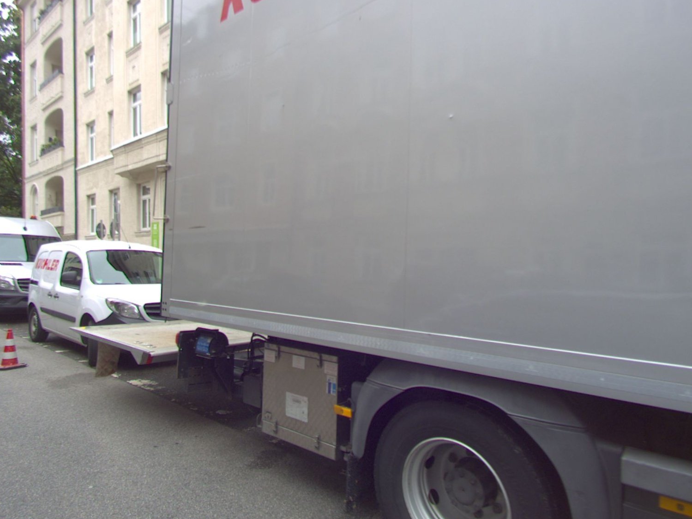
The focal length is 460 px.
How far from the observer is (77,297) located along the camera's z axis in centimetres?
636

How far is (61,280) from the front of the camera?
6253mm

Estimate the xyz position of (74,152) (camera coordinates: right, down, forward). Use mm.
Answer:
(-14470, -5565, 23578)

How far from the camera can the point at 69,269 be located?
6980 millimetres

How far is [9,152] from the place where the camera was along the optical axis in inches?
1681

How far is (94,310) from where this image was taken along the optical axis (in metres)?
5.93

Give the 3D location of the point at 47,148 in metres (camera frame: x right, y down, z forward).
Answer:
(-17.55, -6.35, 25.86)

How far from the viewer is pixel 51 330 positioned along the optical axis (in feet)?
23.6

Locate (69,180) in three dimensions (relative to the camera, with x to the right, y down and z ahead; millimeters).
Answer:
(-15011, -4177, 24050)

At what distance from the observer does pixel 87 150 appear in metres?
22.7

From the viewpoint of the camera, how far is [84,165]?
22727mm

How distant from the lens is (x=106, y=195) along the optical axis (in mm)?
20941
